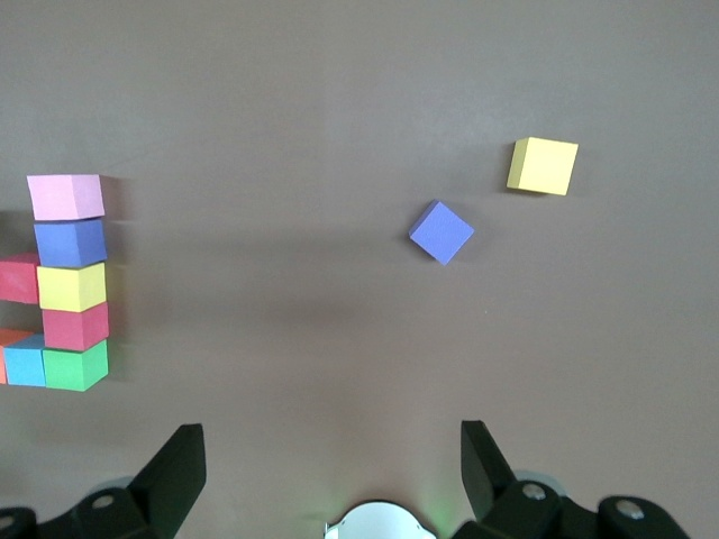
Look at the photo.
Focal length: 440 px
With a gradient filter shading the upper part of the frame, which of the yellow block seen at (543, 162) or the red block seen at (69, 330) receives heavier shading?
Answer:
the yellow block
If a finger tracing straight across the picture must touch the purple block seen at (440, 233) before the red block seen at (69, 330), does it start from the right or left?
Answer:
right
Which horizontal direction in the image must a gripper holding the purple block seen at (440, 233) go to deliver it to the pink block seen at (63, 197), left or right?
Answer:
left
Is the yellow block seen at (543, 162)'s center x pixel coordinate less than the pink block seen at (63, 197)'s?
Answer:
no
